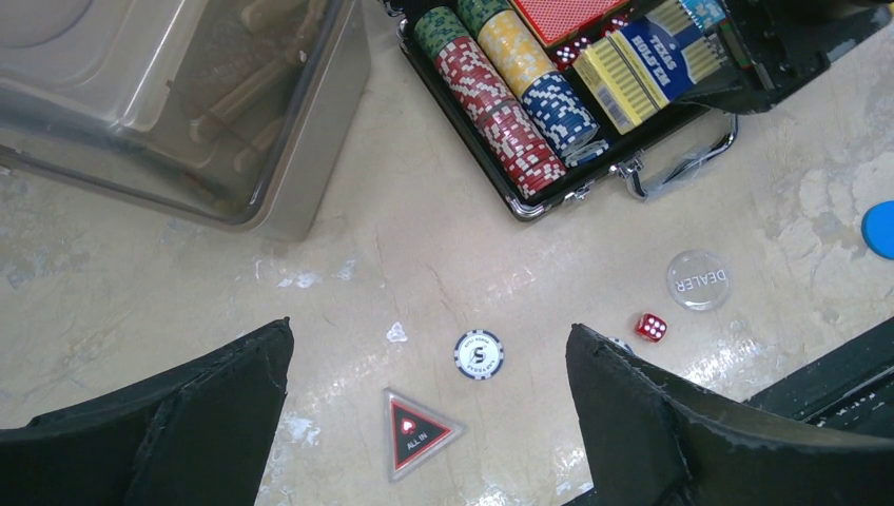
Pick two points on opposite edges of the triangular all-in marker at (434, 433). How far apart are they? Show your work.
Physical size ≈ 6.0 cm
Edge pixels: (387, 436), (462, 432)
Size in the image = sqrt((462 - 387)^2 + (436 - 432)^2) = 75 px
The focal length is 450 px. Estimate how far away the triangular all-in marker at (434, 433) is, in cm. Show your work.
Depth = focal length * physical size / size in the image = 450 * 6.0 / 75 = 36.0 cm
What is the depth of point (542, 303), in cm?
37.6
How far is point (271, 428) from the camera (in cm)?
12.8
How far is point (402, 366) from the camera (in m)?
0.372
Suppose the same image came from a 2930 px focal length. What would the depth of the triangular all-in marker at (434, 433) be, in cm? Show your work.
Depth = focal length * physical size / size in the image = 2930 * 6.0 / 75 = 234.4 cm
